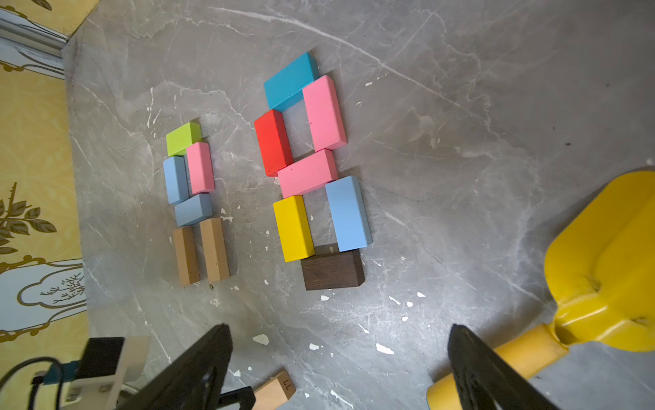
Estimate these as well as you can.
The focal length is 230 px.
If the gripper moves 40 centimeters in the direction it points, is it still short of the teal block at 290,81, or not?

No

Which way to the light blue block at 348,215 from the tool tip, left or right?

Right, I think.

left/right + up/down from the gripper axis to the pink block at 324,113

To line the gripper up with the pink block at 324,113 in its own frame, it should move 1.1 centimeters left and 6.4 centimeters up.

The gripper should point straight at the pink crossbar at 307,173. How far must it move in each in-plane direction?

Just 2.7 centimeters left and 1.4 centimeters up.

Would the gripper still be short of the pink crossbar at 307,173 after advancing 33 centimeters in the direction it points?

No

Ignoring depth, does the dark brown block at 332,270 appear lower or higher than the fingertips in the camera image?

The dark brown block at 332,270 is higher in the camera image.

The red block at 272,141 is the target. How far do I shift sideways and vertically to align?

6.7 centimeters left and 3.6 centimeters up, then it's aligned.

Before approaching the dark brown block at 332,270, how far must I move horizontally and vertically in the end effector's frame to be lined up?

Aligning the claw with the dark brown block at 332,270 in gripper coordinates takes 0.3 centimeters left and 5.8 centimeters down.

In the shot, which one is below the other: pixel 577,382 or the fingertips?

Pixel 577,382 appears below the fingertips in the shot.

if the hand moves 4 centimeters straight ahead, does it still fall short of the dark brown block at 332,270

Yes

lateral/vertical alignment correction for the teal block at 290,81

4.6 centimeters left and 8.8 centimeters up in the gripper frame.

